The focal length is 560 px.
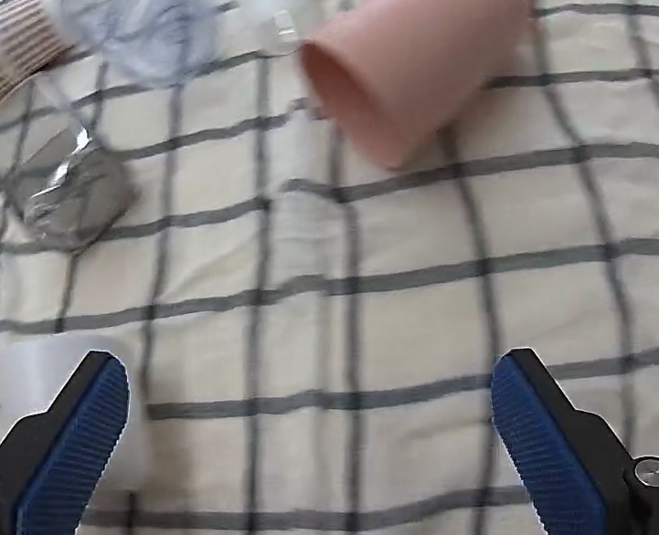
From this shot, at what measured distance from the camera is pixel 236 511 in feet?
0.744

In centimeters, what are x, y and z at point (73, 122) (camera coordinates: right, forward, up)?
(-16.3, 32.4, 9.0)

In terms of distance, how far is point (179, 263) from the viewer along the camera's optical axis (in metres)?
0.279

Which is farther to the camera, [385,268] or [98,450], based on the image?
[385,268]

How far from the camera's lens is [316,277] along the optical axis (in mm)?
254

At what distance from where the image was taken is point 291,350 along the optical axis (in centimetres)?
24.7

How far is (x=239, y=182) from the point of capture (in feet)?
0.947

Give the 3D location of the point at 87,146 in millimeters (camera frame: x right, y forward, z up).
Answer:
(-122, 260, 59)

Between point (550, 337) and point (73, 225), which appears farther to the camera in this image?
point (73, 225)

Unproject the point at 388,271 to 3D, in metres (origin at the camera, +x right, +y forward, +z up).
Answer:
(0.027, 0.253, -0.002)

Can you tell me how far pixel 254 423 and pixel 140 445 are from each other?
0.172 ft

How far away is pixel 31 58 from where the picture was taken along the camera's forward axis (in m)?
0.339

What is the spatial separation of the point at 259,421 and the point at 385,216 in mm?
110

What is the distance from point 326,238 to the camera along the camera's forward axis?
262mm

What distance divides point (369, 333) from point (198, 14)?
20.0cm

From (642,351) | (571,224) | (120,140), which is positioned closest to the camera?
(642,351)

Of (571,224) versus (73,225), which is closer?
(571,224)

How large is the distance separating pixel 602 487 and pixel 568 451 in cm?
1.0

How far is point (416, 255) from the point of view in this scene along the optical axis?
25.2cm

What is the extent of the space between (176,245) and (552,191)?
0.188 metres

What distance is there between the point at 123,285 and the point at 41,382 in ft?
0.284

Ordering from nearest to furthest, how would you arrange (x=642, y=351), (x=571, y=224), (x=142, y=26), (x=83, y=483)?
(x=83, y=483) < (x=642, y=351) < (x=571, y=224) < (x=142, y=26)

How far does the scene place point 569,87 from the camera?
263 mm
